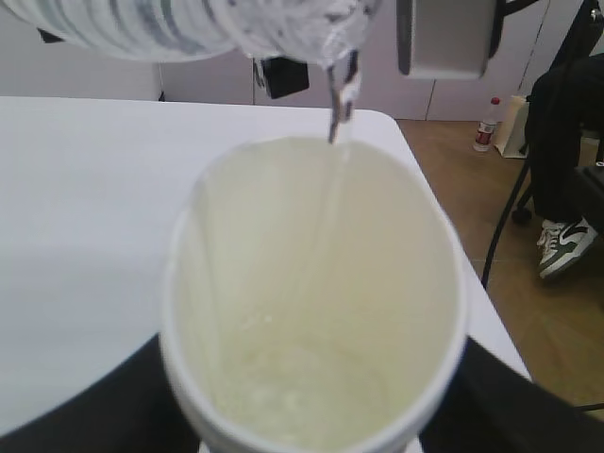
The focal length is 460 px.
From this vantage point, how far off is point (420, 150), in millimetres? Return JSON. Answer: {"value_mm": 2067}
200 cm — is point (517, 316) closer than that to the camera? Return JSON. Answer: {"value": true}
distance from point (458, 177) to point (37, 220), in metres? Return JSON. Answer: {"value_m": 1.781}
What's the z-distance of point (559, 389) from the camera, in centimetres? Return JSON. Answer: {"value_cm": 110.4}
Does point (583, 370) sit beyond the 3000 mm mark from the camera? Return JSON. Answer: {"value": false}
